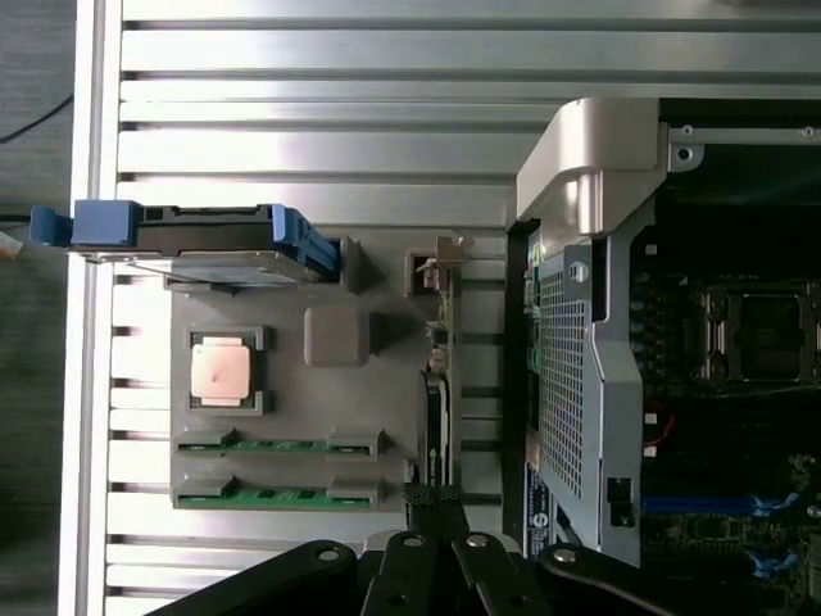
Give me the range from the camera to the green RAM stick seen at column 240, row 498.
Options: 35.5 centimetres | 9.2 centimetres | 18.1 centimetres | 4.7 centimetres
35.5 centimetres

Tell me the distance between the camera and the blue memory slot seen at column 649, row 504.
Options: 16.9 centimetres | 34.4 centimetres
34.4 centimetres

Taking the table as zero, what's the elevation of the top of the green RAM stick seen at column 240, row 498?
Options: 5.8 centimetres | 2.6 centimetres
2.6 centimetres

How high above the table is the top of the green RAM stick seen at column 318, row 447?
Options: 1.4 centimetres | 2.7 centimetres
2.7 centimetres

